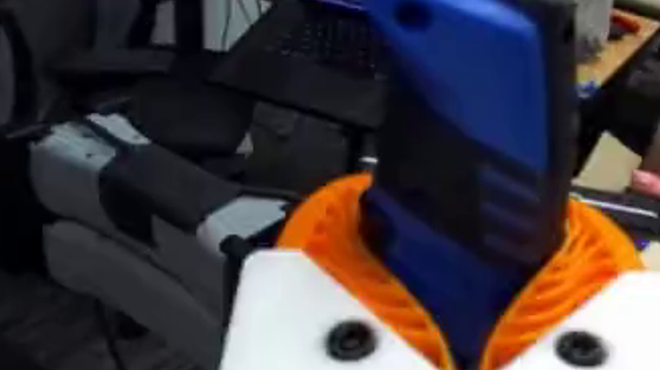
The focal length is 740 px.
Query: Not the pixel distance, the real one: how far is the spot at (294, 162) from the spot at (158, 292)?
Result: 200.8 cm
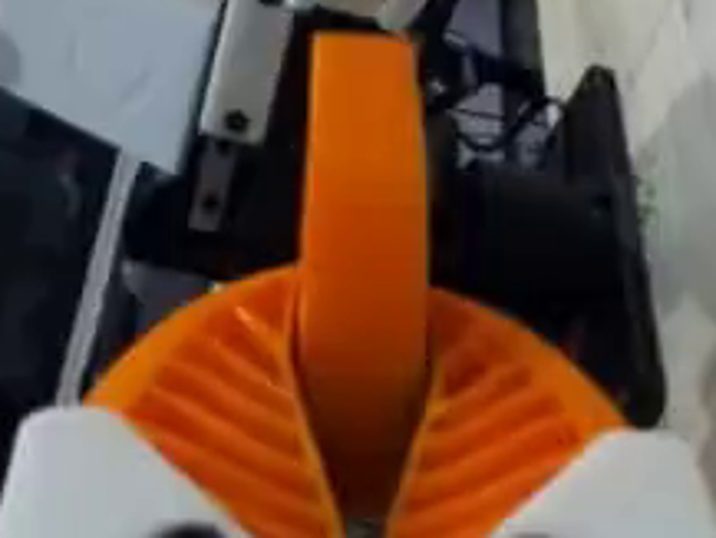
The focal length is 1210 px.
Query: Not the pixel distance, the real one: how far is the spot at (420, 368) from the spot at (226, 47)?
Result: 21.1 cm
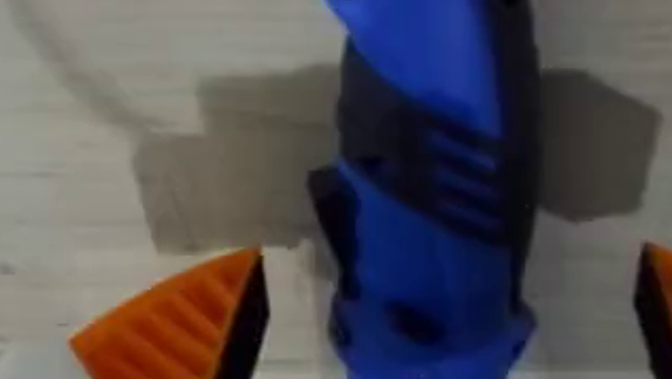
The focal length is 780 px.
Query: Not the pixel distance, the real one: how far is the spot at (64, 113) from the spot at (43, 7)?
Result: 2.7 cm
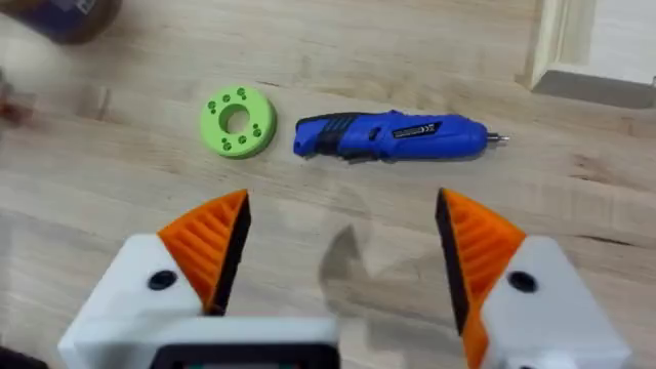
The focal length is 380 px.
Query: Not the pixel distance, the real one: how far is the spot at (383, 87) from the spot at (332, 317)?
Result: 26.7 cm
